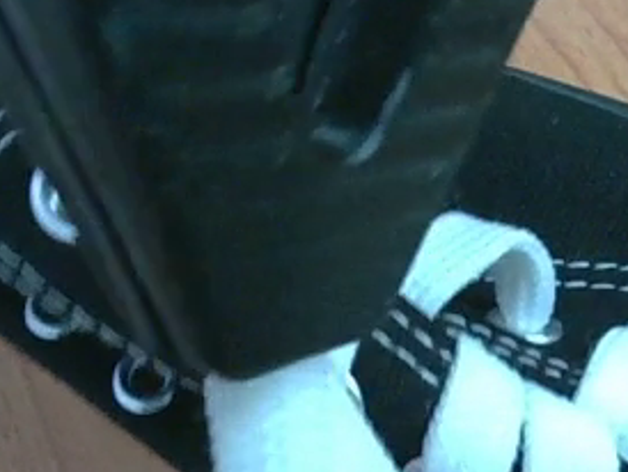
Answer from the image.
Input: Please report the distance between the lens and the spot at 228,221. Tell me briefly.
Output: Somewhere near 5.0 cm.
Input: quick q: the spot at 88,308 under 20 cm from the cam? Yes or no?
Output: yes
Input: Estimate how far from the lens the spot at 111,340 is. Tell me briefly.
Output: Somewhere near 10.5 cm.
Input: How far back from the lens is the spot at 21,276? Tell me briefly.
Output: Roughly 10.2 cm.
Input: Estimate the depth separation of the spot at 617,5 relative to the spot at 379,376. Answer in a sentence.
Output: It's 6.6 cm deeper.
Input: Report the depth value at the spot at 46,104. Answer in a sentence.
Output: It's about 5.0 cm away.
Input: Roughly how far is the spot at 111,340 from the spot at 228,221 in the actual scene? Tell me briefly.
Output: Looks like 6.0 cm.
